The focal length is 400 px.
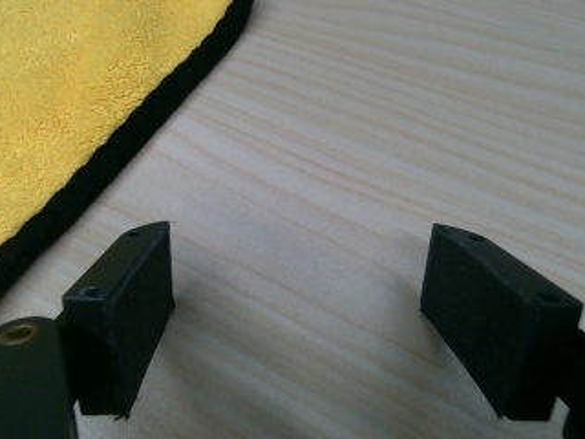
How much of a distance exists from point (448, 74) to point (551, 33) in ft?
0.185

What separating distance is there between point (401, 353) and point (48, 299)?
0.309ft

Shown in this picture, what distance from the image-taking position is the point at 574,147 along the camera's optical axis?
145 millimetres

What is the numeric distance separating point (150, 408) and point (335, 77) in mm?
128

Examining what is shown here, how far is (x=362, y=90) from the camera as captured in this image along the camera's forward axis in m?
0.152

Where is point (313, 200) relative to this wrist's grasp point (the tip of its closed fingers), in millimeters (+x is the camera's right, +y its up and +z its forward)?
(7, 12, 12)

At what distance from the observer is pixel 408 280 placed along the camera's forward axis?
114 mm

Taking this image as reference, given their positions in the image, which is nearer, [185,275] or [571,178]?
[185,275]

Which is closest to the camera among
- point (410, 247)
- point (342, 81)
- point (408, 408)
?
point (408, 408)

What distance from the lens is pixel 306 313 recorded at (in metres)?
0.107

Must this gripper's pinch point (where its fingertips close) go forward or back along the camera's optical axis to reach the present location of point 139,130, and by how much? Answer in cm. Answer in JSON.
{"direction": "forward", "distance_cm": 2.2}

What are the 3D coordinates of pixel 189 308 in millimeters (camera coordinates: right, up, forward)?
(-28, -24, 105)

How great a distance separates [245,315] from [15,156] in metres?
0.094

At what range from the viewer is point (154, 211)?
0.389 feet

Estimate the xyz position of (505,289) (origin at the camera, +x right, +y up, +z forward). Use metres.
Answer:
(0.034, -0.011, 0.066)

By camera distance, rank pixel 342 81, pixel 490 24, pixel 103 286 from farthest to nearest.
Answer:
pixel 490 24 > pixel 342 81 > pixel 103 286

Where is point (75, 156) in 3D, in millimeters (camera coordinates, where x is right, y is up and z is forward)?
(-72, 21, 127)

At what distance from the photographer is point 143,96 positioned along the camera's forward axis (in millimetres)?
143

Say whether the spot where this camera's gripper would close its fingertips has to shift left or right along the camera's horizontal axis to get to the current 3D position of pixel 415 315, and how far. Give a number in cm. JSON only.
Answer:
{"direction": "right", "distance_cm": 3.3}

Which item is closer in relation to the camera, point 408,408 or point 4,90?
point 408,408

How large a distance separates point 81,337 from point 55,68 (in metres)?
0.128

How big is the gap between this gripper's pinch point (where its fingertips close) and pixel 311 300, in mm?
17

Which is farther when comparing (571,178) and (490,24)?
(490,24)

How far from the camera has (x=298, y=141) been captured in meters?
0.137

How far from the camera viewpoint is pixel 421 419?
0.096m

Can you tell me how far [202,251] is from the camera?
0.371ft

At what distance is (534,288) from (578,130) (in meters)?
0.114
